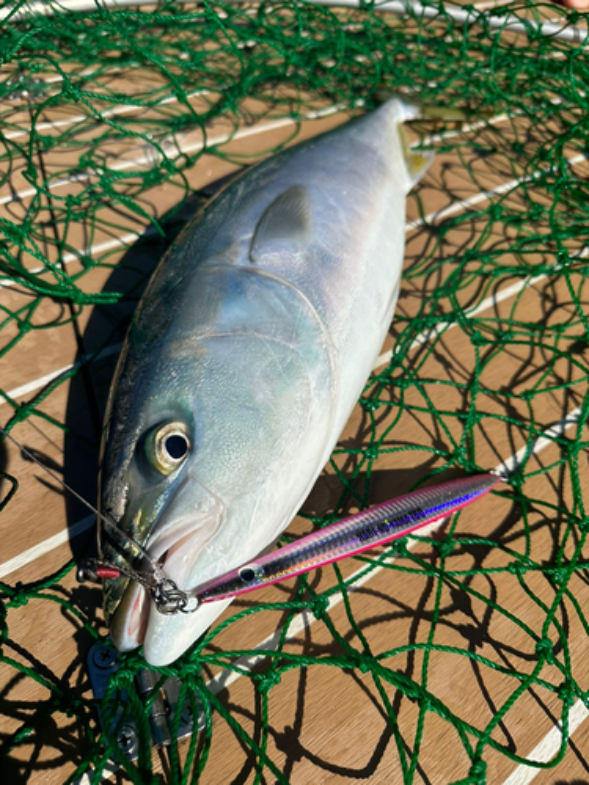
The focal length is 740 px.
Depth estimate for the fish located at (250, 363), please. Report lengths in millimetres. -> 349 millimetres
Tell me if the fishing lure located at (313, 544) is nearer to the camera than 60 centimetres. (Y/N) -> Y
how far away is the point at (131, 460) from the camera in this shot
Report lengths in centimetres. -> 32.8 centimetres
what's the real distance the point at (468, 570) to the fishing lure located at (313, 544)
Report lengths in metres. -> 0.106 metres
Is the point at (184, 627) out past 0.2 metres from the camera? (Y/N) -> Y
